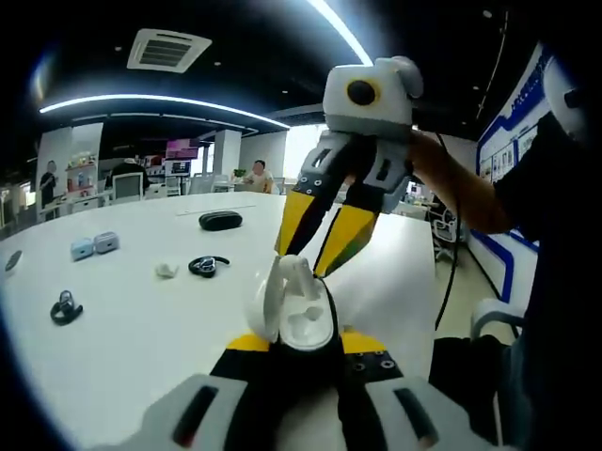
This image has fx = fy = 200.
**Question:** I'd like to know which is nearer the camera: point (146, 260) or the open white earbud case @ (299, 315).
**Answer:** open white earbud case @ (299, 315)

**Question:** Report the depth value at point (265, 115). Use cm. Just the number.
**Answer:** 443.4

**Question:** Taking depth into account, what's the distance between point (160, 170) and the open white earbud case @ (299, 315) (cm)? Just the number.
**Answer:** 719.4

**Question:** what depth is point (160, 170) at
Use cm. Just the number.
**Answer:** 498.2

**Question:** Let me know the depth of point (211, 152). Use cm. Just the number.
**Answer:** 565.5

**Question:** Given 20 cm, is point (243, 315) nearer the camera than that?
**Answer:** Yes

